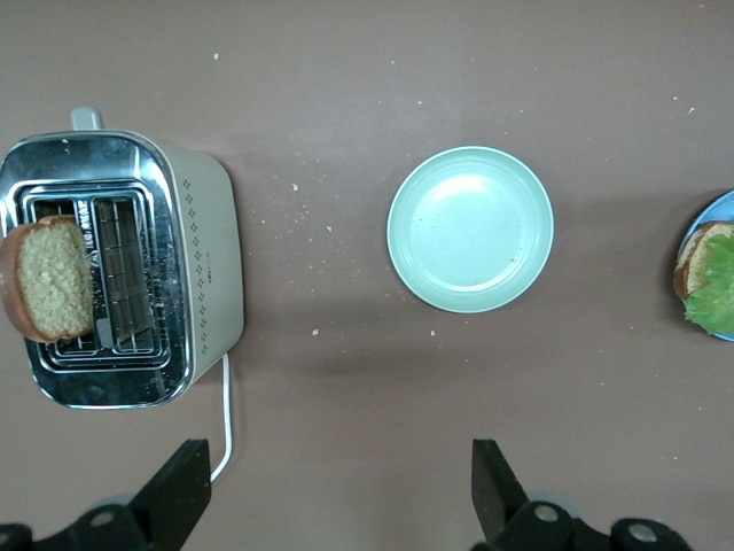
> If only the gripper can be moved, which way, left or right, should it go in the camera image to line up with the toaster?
left
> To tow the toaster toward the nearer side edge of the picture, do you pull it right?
no
